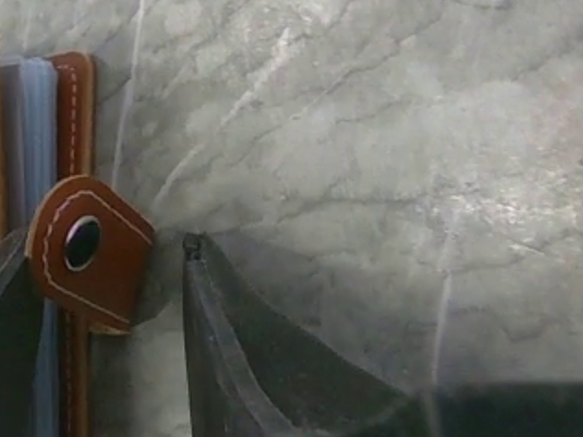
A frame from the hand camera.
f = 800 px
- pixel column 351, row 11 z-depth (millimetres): 135
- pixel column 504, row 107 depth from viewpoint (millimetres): 122
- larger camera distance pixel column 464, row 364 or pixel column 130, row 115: pixel column 130, row 115
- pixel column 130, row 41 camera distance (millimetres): 166
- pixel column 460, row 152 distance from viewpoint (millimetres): 126
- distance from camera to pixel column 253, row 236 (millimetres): 148
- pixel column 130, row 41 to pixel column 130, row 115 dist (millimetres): 16
